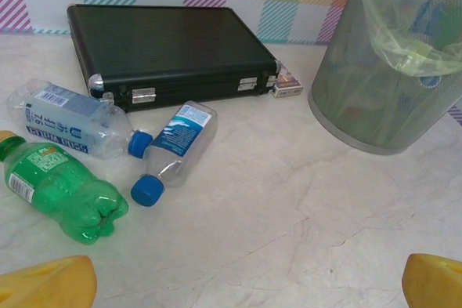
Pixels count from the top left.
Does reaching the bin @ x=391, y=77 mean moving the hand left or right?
Right
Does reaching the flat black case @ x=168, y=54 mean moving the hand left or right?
Left
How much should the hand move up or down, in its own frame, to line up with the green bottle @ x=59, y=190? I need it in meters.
0.083 meters down
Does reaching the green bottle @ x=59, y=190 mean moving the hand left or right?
Left
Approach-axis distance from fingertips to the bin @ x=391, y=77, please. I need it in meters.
0.344 meters
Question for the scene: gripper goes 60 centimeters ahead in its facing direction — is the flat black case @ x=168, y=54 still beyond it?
No
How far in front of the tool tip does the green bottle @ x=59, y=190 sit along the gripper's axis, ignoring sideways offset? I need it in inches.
6.9 inches
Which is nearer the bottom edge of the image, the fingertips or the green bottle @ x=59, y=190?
The fingertips
